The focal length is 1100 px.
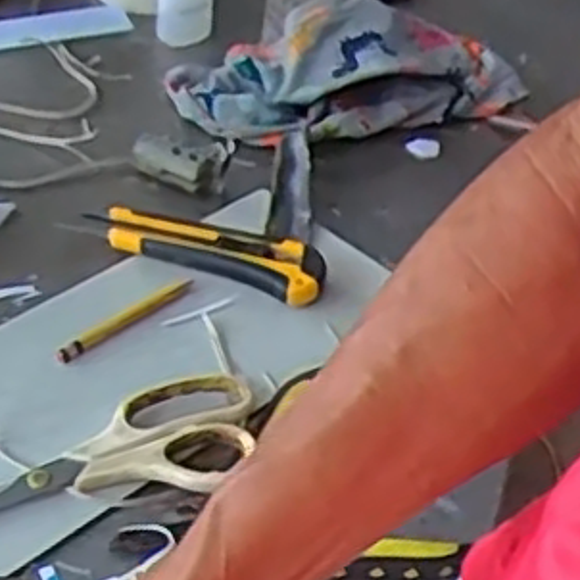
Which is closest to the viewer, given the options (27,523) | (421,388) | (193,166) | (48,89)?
(421,388)

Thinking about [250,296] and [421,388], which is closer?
[421,388]

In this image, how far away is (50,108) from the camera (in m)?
0.781

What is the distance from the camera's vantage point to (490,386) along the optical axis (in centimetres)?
37.4

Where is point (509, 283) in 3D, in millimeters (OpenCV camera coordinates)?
(73, -2, 371)

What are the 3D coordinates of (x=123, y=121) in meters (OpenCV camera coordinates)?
(-0.115, -0.115, 0.768)

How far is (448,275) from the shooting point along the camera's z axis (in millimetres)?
378

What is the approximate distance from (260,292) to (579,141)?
0.303 metres

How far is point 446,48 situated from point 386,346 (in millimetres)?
501

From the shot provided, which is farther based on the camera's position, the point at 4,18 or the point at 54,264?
the point at 4,18

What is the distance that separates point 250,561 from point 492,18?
71.5 centimetres

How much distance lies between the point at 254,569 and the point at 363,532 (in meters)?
0.042

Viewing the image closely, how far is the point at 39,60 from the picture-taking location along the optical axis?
32.79 inches

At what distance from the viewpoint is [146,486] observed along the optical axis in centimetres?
53.5

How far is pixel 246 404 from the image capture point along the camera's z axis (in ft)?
1.886

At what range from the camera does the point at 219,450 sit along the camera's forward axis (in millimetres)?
562

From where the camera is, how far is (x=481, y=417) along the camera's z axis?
37.7cm

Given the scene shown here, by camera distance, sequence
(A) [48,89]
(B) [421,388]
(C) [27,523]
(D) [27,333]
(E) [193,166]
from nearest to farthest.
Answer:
(B) [421,388], (C) [27,523], (D) [27,333], (E) [193,166], (A) [48,89]

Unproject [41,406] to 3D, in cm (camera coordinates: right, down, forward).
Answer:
(-13.1, 6.1, 57.1)

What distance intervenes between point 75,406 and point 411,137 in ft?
1.141

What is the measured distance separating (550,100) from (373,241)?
0.290 meters

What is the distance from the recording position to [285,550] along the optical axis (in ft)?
1.185
